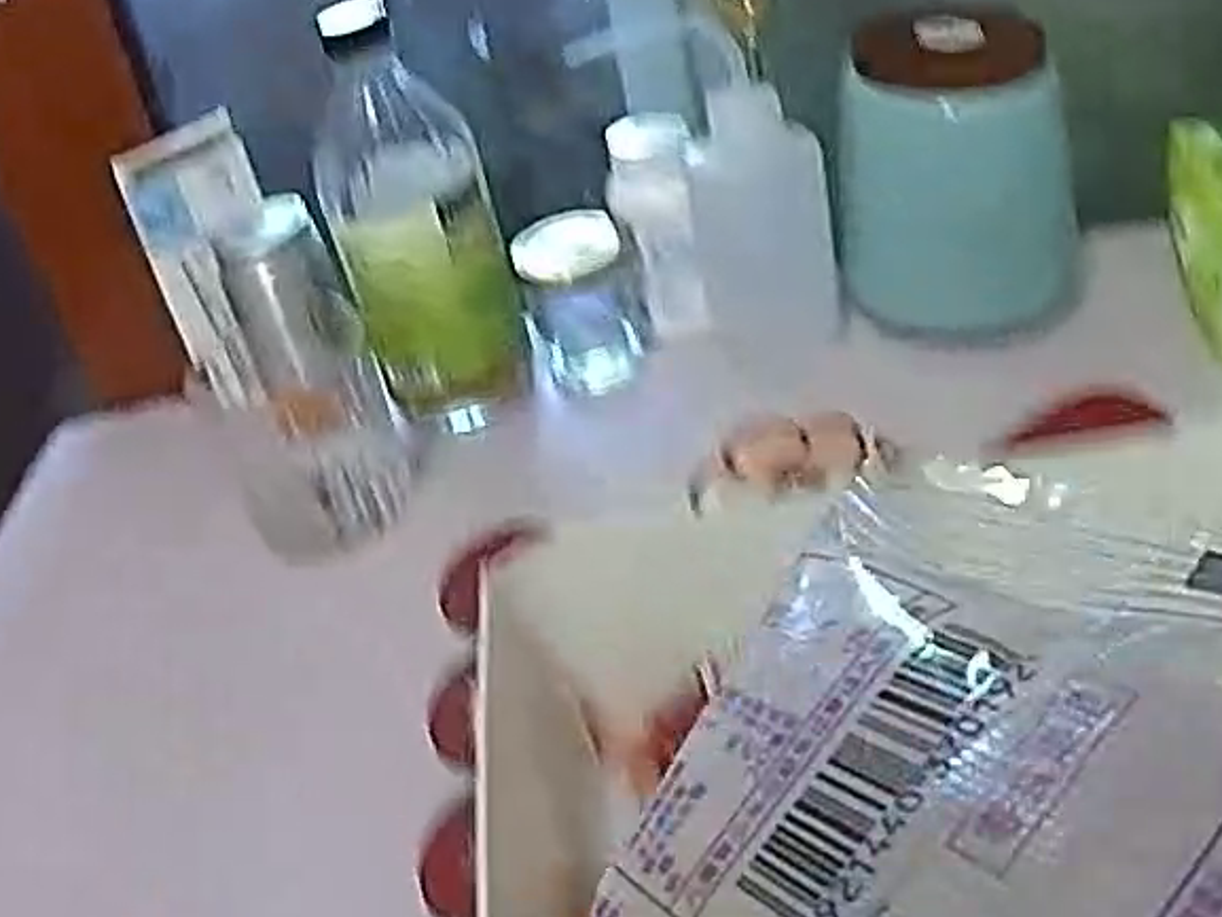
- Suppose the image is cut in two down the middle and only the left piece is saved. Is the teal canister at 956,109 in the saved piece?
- no
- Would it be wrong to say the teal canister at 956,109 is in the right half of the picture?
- no
